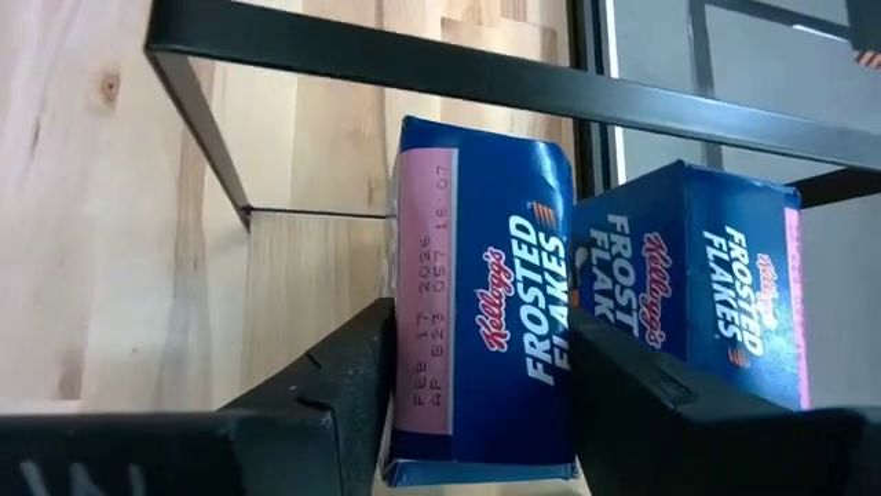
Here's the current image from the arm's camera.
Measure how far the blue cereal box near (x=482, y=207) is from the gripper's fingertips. ~3.2 cm
